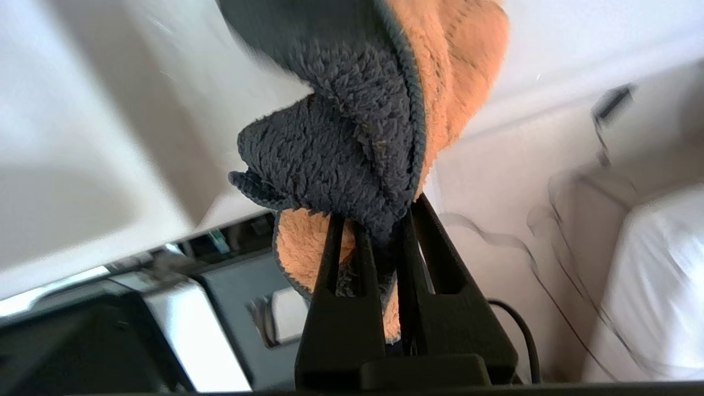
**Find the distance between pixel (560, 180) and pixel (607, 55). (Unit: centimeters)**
~119.9 cm

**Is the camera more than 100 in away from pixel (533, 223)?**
no

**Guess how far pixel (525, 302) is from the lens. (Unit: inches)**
That's 59.7 in.

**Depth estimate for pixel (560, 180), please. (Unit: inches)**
49.6 in, roughly.

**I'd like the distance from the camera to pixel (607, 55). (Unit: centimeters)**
Around 21.4 cm.

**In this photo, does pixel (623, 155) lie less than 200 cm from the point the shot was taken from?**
yes

